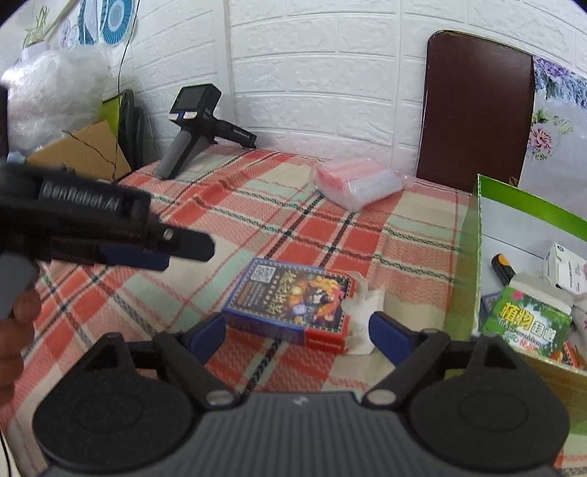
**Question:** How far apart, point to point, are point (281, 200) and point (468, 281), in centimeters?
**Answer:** ~23.3 centimeters.

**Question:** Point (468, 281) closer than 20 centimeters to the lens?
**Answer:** Yes.

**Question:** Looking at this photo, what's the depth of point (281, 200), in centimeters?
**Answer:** ~32.5 centimeters.

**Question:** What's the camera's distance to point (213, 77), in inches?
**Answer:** ~18.3 inches.

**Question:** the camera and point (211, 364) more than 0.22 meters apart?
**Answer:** No.

